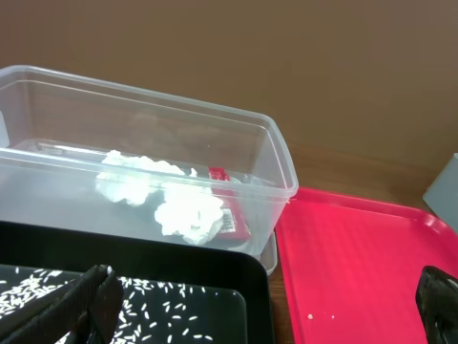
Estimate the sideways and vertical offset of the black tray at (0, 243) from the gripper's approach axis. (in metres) 0.217 m left; 0.088 m down.
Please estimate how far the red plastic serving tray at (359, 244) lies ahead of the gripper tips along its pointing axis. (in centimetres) About 25.9 cm.
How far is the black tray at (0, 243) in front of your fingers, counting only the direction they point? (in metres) About 0.126 m.
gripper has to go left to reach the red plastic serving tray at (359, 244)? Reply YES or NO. NO.
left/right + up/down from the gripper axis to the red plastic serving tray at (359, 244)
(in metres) 0.120 m right; 0.195 m down.
